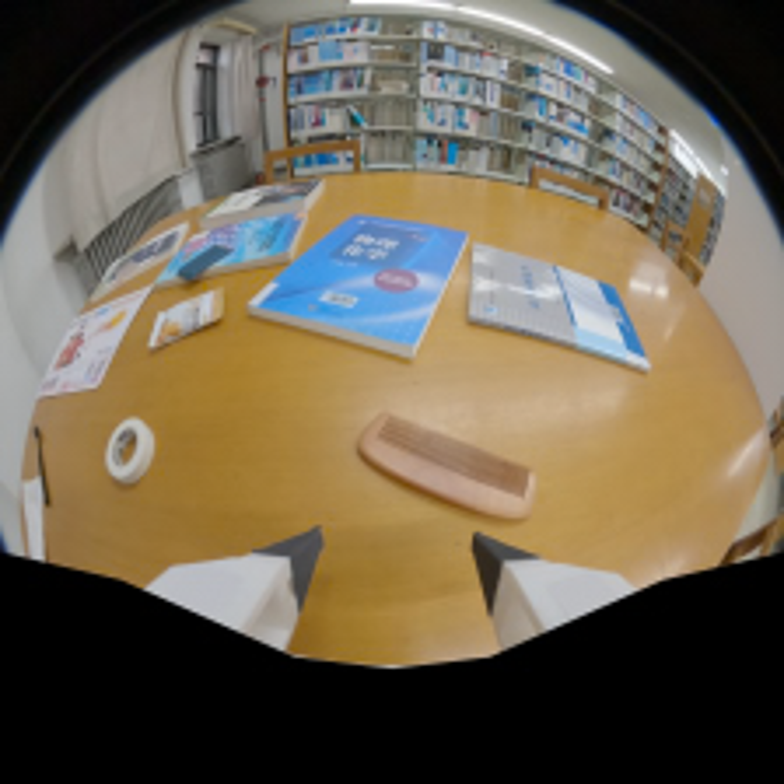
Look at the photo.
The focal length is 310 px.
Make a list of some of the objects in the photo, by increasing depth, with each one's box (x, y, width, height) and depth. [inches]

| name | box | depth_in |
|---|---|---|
| wooden comb | [360, 413, 176, 105] | 8.8 |
| blue book | [248, 217, 221, 140] | 13.8 |
| blue book | [154, 214, 154, 73] | 16.7 |
| wooden chair | [528, 168, 81, 42] | 30.3 |
| wooden chair | [266, 136, 94, 50] | 32.3 |

